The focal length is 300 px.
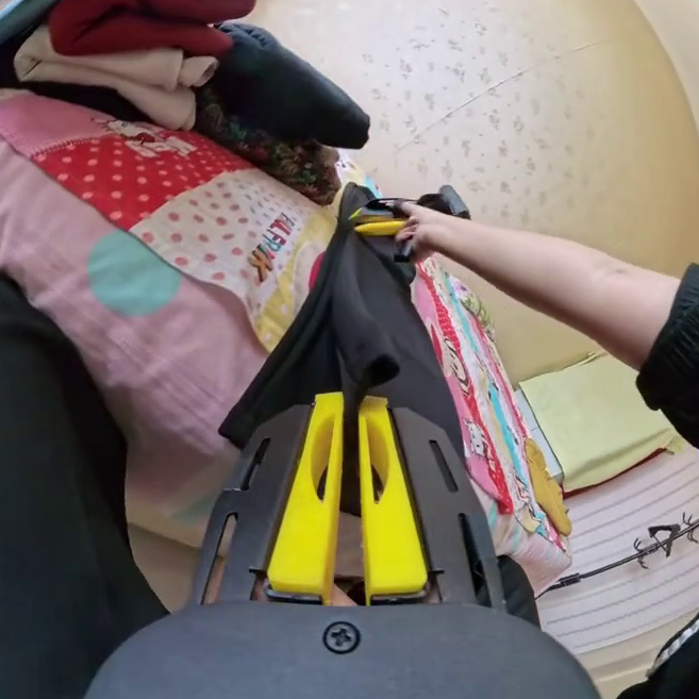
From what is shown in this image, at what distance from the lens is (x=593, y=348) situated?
2.209 meters

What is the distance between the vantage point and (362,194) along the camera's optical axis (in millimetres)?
1062

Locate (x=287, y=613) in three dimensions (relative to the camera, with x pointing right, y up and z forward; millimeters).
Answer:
(-13, -50, 42)

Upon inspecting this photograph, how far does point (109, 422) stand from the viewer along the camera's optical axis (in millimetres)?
200

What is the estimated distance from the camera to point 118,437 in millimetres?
212

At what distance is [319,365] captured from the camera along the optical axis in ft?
0.982

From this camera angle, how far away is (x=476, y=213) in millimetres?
1826

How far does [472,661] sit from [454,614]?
1.0cm

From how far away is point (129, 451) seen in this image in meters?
0.232

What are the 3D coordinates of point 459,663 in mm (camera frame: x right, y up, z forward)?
(20, -55, 32)

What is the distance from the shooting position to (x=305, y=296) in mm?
345

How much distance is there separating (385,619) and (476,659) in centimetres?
2.0

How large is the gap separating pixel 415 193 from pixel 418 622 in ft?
6.851

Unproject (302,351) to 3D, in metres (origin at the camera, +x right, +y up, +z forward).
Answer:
(-0.045, -0.001, 0.287)

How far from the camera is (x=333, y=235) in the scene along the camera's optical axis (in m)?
0.579
